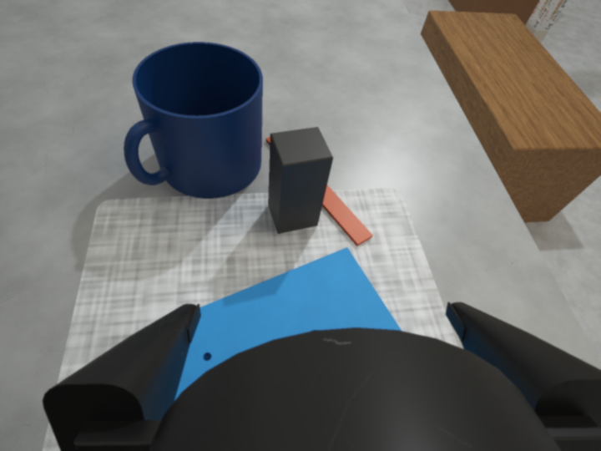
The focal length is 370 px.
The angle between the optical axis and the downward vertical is 35 deg.
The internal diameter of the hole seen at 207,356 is 5 mm.
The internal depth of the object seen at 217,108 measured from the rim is 82 mm.
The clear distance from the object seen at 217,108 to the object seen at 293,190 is 28 mm.
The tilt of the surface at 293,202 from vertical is 0 deg.
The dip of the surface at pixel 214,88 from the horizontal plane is 90 deg.
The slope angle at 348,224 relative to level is 1 deg.
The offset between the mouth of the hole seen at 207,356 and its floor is 7 mm.
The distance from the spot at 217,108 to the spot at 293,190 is 147 mm.
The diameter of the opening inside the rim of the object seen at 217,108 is 91 mm.
